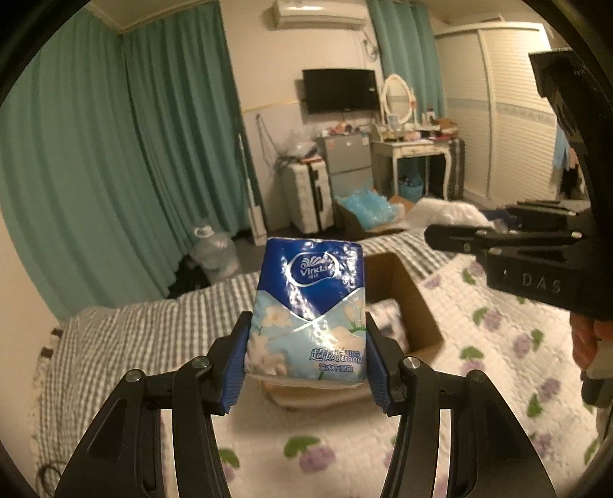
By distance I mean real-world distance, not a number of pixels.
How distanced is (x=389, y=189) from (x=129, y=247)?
2.17 metres

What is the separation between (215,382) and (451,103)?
3008mm

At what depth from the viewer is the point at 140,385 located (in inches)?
2.18

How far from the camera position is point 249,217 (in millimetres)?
2024

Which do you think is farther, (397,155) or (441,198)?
(441,198)

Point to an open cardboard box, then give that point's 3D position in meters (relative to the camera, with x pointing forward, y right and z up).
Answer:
(414, 290), at (0.286, 0.147, -0.044)

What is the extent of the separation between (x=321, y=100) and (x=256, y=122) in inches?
22.99

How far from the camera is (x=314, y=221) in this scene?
6.124ft

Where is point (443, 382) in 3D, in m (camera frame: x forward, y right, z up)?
(0.062, 0.048, -0.043)

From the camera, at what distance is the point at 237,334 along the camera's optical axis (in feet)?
0.30

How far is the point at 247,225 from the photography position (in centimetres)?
217.3

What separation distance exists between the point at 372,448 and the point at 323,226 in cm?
176.9

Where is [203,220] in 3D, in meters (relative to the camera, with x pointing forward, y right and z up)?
(2.002, -0.908, 0.341)

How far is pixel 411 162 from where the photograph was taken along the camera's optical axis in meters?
2.14

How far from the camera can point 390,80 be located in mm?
1687

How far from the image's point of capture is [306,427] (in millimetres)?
250

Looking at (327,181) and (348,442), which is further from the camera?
(327,181)
